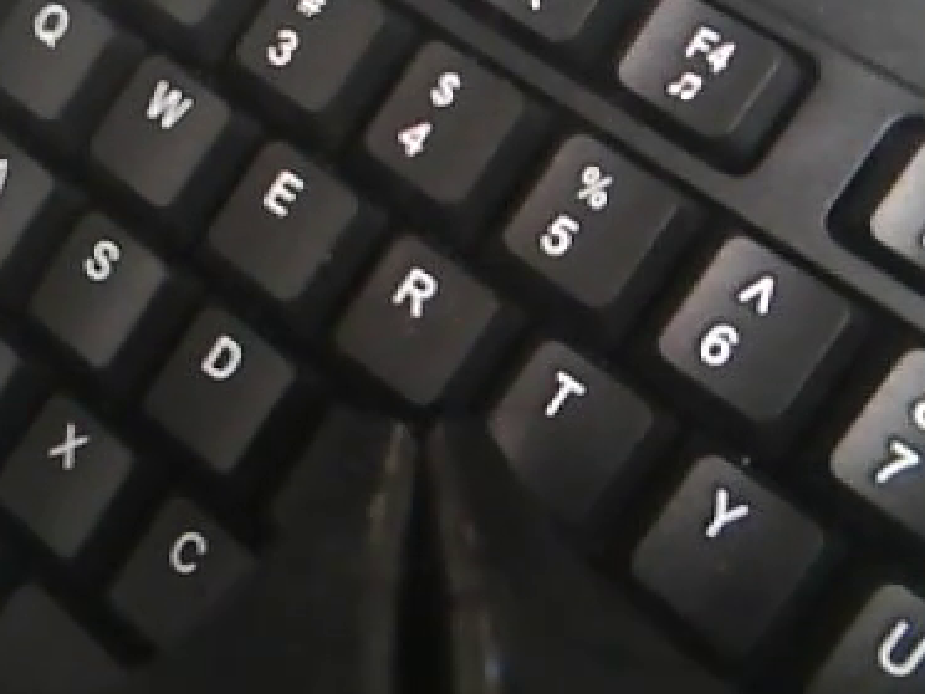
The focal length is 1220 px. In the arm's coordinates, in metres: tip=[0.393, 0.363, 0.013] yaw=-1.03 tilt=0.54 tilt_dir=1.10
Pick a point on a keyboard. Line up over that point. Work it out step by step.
Keyboard: pixel (220, 80)
Where the gripper would land: (436, 561)
Error right in the image ≈ -0.028 m
Error up in the image ≈ 0.053 m
Image right, in the arm's axes = (cos(yaw), sin(yaw)) = (cos(-1.03), sin(-1.03)) = (0.515, -0.857)
Image up, in the arm's axes = (-sin(yaw), cos(yaw)) = (0.857, 0.515)
Move = error right × image right + error up × image up = -0.028 × (0.515, -0.857) + 0.053 × (0.857, 0.515) = (0.031, 0.051) m
Goal = tip + move = (0.393, 0.363) + (0.031, 0.051) = (0.424, 0.414) m
Distance to move = √(0.031² + 0.051²) = 0.060 m
Already lined up (within 0.02 m)? 0.060 ≥ 0.02, so no
